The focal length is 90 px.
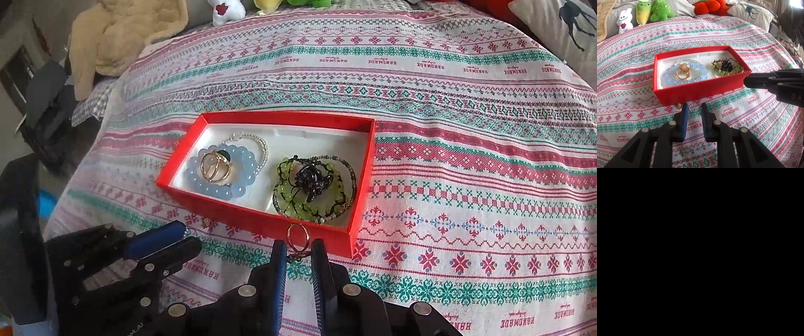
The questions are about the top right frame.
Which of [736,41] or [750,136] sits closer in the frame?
[750,136]

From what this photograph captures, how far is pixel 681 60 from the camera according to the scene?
18.0 cm

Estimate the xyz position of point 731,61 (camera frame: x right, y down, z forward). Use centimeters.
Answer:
(7.0, -5.0, 18.7)

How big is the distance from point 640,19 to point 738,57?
23.29 inches

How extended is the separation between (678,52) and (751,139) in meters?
0.190

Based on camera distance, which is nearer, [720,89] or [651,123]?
[651,123]

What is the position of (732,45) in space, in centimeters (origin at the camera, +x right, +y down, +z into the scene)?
(12.8, -15.3, 31.2)

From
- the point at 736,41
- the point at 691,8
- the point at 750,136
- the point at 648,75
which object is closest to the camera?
the point at 750,136

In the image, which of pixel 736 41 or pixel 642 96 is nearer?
pixel 642 96

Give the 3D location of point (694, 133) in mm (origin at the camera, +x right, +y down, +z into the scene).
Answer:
(-9, 83, 133)

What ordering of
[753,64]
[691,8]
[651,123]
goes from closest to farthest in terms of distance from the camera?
[651,123] → [753,64] → [691,8]

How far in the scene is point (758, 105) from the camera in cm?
17.4

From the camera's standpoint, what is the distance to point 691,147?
11.7 centimetres

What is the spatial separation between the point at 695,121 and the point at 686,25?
14.95 inches

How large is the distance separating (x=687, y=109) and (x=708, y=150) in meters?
0.084

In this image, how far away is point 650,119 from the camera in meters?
0.135

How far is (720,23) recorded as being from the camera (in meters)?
0.383

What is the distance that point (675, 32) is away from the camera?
304 mm

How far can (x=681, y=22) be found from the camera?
1.119 feet

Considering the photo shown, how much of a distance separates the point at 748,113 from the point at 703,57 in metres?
0.156

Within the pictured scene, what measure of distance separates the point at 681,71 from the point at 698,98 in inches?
2.44

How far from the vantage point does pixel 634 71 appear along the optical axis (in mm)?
186

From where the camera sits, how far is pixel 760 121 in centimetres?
14.8
